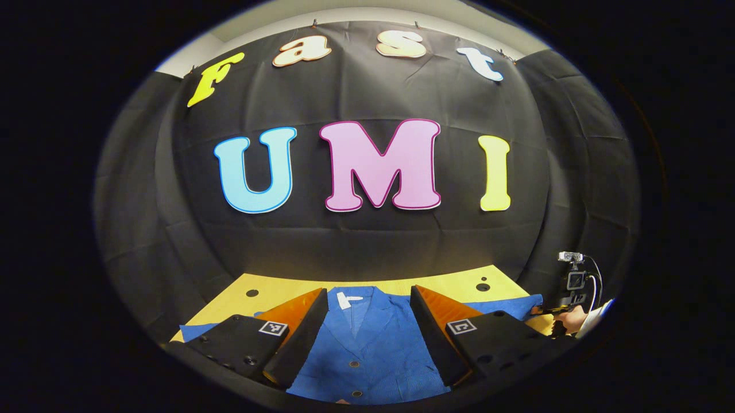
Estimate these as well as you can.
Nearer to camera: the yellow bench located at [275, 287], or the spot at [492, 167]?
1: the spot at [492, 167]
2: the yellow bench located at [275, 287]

1

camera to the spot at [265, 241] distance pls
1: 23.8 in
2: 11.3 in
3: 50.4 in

1

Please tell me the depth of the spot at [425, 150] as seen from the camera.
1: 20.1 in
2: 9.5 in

1

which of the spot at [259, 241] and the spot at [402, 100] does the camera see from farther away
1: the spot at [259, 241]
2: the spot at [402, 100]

1

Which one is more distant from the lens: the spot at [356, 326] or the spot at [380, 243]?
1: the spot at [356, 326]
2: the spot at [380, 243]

2

